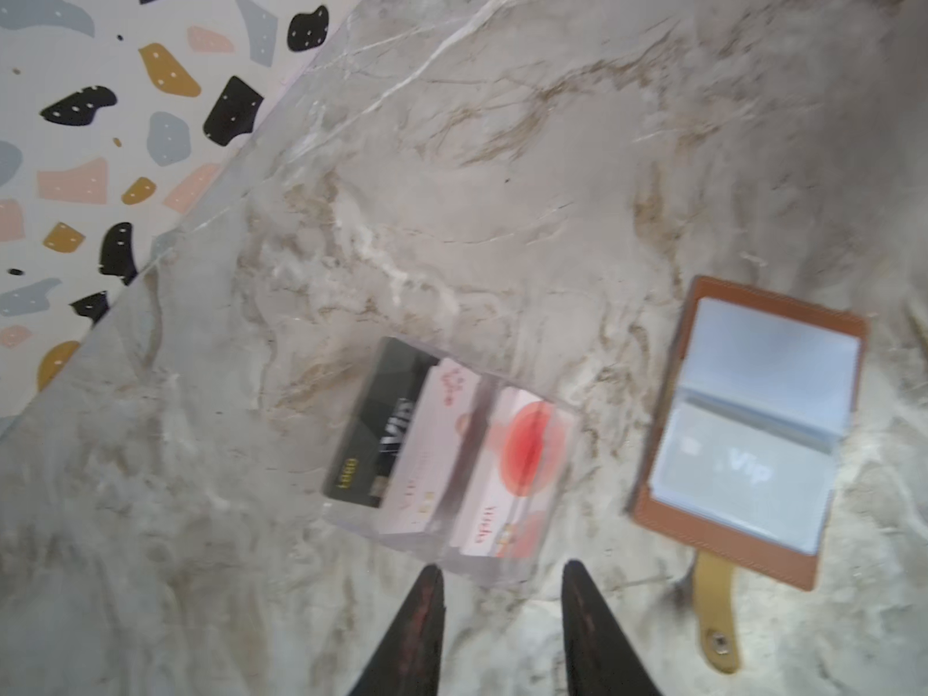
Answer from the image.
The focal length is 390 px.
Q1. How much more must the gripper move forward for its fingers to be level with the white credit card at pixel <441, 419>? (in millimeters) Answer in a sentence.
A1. For the fingertips to be even with the white credit card at pixel <441, 419>, the arm must advance 121 millimeters.

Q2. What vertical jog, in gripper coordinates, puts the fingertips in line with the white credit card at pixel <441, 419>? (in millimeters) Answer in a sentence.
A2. The up/down move of the end effector in its own frame that lines it up with the white credit card at pixel <441, 419> is 34 millimeters down.

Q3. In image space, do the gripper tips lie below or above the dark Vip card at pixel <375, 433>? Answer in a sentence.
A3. The gripper tips appear below the dark Vip card at pixel <375, 433> in the camera image.

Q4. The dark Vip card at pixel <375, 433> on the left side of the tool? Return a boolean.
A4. true

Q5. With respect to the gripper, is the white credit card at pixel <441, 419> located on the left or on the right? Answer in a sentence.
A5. The lateral correction needed for the white credit card at pixel <441, 419> is to the left.

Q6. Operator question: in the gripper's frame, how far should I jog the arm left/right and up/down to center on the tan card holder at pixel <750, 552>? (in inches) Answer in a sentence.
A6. The sideways and vertical offset from the gripper's axis to the tan card holder at pixel <750, 552> is 5.8 inches right and 4.2 inches down.

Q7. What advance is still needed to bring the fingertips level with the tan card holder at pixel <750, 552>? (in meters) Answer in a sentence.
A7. The gripper's remaining advance to be level with the tan card holder at pixel <750, 552> is 0.096 meters.

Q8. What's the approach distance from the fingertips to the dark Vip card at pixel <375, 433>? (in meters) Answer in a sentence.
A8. The fingertips would come level with the dark Vip card at pixel <375, 433> after a forward move of 0.116 meters.

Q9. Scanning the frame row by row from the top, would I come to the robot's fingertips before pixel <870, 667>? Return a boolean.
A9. True.

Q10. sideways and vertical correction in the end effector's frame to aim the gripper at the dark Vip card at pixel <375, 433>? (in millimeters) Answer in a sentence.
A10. In the end effector's frame, pointing the fingers straight at the dark Vip card at pixel <375, 433> calls for a shift of 67 millimeters left and 40 millimeters down.

